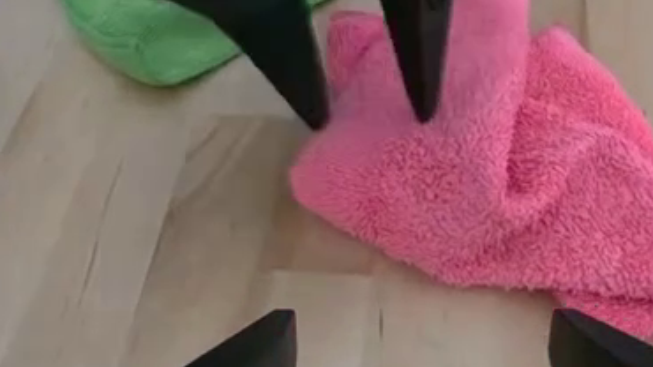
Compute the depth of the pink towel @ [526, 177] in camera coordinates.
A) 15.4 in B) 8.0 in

B

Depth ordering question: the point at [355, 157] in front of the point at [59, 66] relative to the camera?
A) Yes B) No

A

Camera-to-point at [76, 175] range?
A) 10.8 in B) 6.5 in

A

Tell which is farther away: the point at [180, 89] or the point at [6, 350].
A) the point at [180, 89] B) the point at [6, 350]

A

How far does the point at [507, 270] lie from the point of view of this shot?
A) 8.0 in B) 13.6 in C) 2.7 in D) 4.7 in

A

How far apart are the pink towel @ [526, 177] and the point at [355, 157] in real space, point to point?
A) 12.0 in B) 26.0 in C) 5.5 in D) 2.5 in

D

